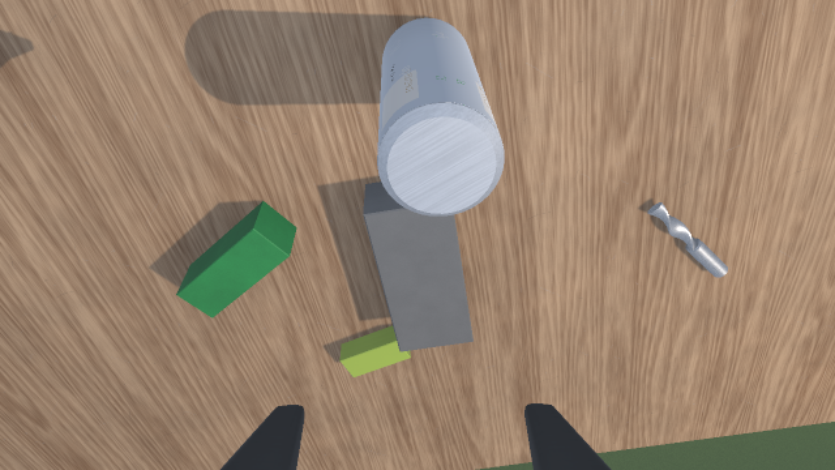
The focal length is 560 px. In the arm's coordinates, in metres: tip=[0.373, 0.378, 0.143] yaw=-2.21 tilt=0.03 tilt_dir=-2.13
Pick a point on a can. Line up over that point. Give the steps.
Can: at (435, 123)
Going straight down, the gripper lands at: (405, 154)
Gap right in the image ≈ 0.012 m
Gap up in the image ≈ 0.014 m
Image right, in the arm's axes = (cos(yaw), sin(yaw)) = (cos(-2.21), sin(-2.21)) = (-0.597, -0.803)
Image up, in the arm's axes = (-sin(yaw), cos(yaw)) = (0.803, -0.597)
Move = gap right * image right + gap up * image up = 0.012 * (-0.597, -0.803) + 0.014 * (0.803, -0.597) = (0.004, -0.018) m
Target = tip + move = (0.373, 0.378) + (0.004, -0.018) = (0.377, 0.360) m
Distance to move = sqrt(0.004^2 + (-0.018)^2) = 0.018 m
Lined up before the move (within 0.02 m)? 0.018 < 0.02, so yes
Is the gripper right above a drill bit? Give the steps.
Drill bit: at (692, 243)
Going straight down, the gripper lands at: (405, 154)
Gap right in the image ≈ 0.214 m
Gap up in the image ≈ -0.139 m
Image right, in the arm's axes = (cos(yaw), sin(yaw)) = (cos(-2.21), sin(-2.21)) = (-0.597, -0.803)
Image up, in the arm's axes = (-sin(yaw), cos(yaw)) = (0.803, -0.597)
Move = gap right * image right + gap up * image up = 0.214 * (-0.597, -0.803) + (-0.139) * (0.803, -0.597) = (-0.239, -0.089) m
Target = tip + move = (0.373, 0.378) + (-0.239, -0.089) = (0.134, 0.289) m
Distance to move = sqrt((-0.239)^2 + (-0.089)^2) = 0.255 m
Lined up (within 0.02 m)? 0.255 >= 0.02, so no
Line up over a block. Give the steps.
Block: at (418, 272)
Going straight down, the gripper lands at: (405, 154)
Gap right in the image ≈ 0.009 m
Gap up in the image ≈ -0.138 m
Image right, in the arm's axes = (cos(yaw), sin(yaw)) = (cos(-2.21), sin(-2.21)) = (-0.597, -0.803)
Image up, in the arm's axes = (-sin(yaw), cos(yaw)) = (0.803, -0.597)
Move = gap right * image right + gap up * image up = 0.009 * (-0.597, -0.803) + (-0.138) * (0.803, -0.597) = (-0.116, 0.075) m
Target = tip + move = (0.373, 0.378) + (-0.116, 0.075) = (0.257, 0.453) m
Distance to move = sqrt((-0.116)^2 + 0.075^2) = 0.138 m
Lined up before the move (within 0.02 m)? 0.138 >= 0.02, so no
